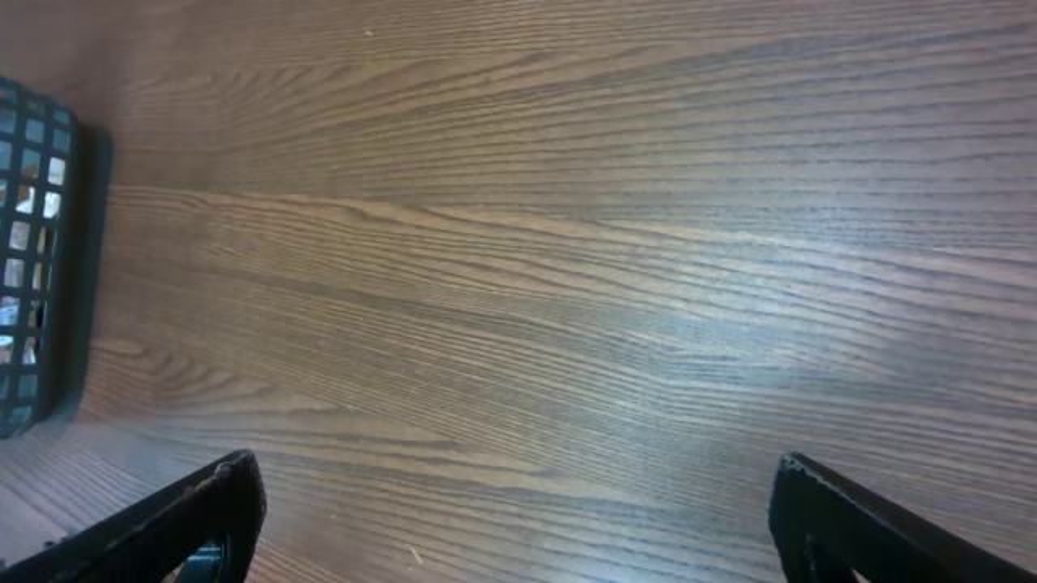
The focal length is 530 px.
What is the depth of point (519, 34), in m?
0.389
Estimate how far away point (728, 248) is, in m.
0.309
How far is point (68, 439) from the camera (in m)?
0.554
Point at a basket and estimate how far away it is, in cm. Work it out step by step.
Location: (55, 153)
Edges: (55, 102), (55, 415)
Span in the image = 415 - 102 = 313 px
Actual span ≈ 33.0 cm
Depth = focal length × actual span / span in the image = 530 × 33.0 / 313 = 55.9 cm
